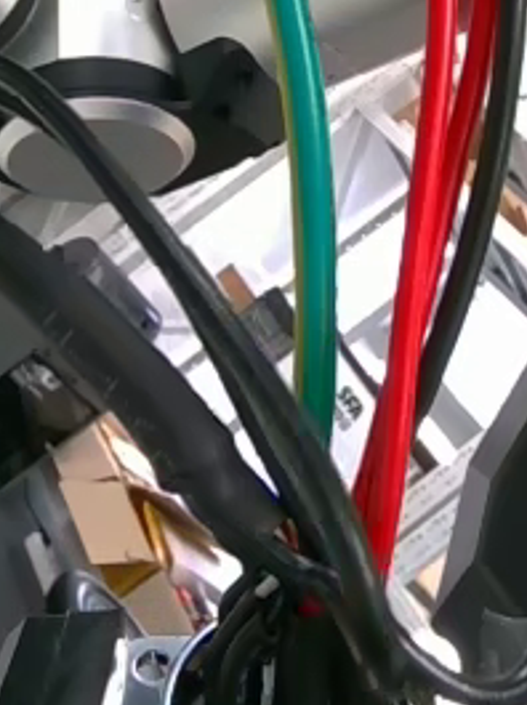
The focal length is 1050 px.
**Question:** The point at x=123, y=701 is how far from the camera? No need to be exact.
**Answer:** 10 centimetres

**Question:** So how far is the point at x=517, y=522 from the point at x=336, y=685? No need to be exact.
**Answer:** 14 centimetres

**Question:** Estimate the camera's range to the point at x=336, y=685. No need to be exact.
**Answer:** 10 centimetres

